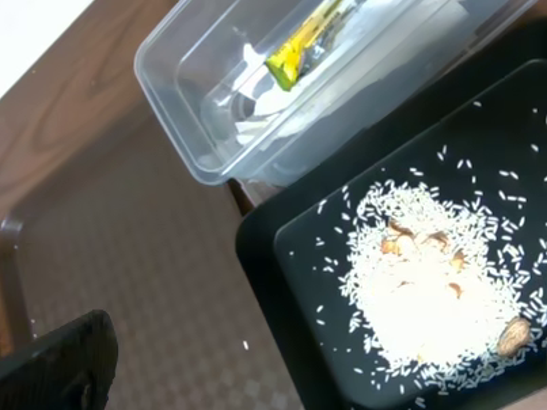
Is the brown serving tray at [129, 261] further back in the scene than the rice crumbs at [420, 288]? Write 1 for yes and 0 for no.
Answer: 1
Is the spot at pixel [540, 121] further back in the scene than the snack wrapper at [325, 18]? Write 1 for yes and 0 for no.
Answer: 0
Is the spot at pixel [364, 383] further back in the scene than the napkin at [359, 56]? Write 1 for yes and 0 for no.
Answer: 1
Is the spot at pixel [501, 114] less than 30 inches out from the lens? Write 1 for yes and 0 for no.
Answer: 1
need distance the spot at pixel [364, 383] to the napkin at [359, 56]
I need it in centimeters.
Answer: 22 centimeters
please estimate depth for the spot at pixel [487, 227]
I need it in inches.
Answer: 11 inches
